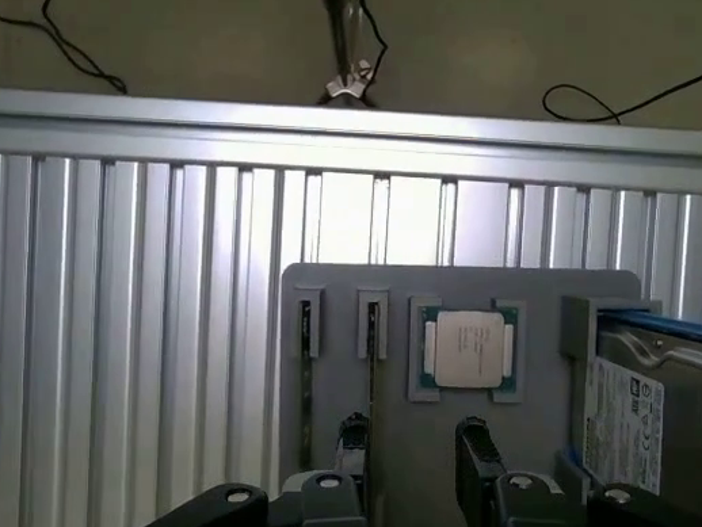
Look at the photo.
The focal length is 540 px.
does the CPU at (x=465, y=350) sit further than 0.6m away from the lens No
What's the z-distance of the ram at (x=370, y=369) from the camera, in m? 0.291m
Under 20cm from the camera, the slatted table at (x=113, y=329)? No
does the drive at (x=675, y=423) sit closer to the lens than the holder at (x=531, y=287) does Yes
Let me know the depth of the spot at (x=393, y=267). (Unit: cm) 30.6cm
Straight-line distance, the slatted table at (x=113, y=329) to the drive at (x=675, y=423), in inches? 11.3in
